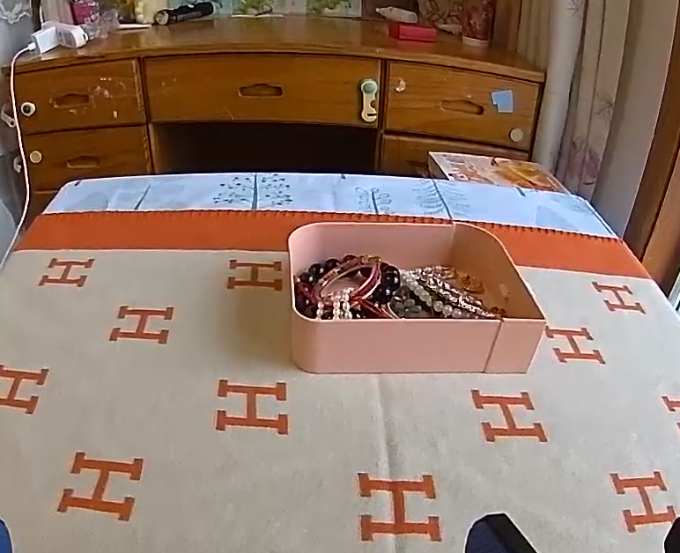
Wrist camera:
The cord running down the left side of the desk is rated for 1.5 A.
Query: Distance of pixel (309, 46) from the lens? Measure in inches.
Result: 40.7
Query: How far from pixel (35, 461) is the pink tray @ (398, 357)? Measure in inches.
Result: 9.8
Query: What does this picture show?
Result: An open pink box of beaded bracelets sits on a cream and orange cloth, with a wooden desk behind it.
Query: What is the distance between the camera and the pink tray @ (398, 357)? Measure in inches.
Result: 14.4
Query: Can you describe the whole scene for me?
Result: A pink container holding beaded jewellery rests on a cream covering patterned with orange letter H shapes. Behind it is a curved wooden desk with several drawers and assorted small items on top. Pale curtains hang on the right side.
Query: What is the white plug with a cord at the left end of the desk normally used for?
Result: It is normally used to power or charge an electronic device.
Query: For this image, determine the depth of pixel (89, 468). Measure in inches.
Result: 11.3
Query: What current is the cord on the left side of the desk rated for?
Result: It is rated for 1.5 A.
